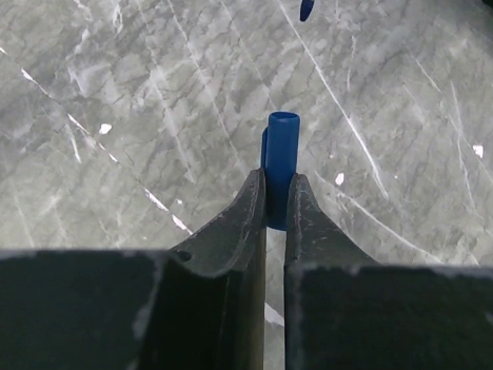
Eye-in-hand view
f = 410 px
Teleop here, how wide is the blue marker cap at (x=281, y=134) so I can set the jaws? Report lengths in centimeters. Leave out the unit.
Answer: 1.1
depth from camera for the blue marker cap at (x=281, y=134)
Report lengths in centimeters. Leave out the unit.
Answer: 13.8
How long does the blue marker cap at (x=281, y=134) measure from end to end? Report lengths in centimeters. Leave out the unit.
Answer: 4.2
